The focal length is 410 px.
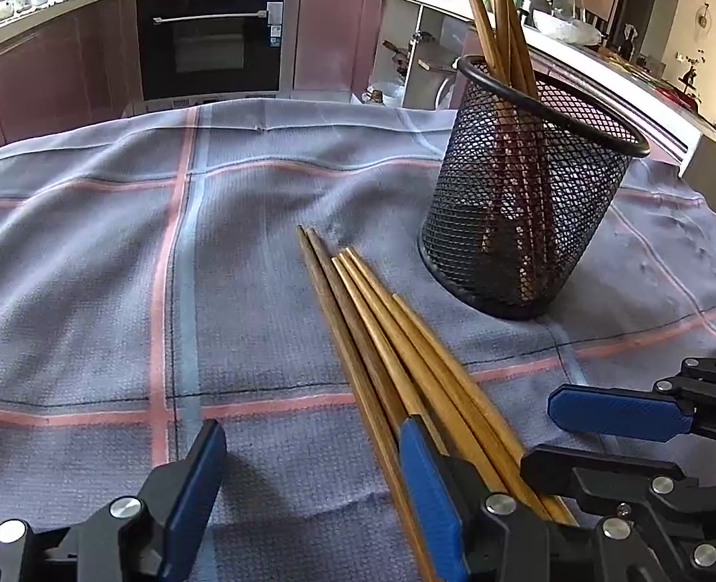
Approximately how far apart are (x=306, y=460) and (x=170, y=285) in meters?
0.089

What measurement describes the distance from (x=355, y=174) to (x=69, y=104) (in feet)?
4.428

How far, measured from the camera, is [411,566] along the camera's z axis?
100 mm

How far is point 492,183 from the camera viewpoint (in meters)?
0.151

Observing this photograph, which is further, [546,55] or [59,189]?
[546,55]

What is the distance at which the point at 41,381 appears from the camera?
0.371 ft

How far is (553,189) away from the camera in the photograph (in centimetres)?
13.8

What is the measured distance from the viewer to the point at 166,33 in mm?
1608

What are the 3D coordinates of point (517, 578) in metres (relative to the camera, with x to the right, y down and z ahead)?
(0.028, 0.046, 0.052)

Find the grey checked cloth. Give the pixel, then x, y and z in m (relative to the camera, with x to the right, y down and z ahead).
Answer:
(43, 291), at (-0.134, -0.002, 0.139)

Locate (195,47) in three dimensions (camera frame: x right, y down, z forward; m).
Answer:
(-0.788, -1.277, 1.726)

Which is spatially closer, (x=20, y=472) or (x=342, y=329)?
(x=20, y=472)

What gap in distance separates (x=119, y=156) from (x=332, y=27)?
208.7 cm

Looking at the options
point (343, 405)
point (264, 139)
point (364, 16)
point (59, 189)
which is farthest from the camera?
point (364, 16)

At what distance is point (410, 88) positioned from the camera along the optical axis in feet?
5.114

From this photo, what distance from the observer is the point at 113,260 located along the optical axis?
0.523ft

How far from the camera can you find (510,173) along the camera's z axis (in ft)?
0.470

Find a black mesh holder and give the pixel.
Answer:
[523, 204]

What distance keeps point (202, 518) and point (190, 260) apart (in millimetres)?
114

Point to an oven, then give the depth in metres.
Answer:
[210, 37], 1.713 metres
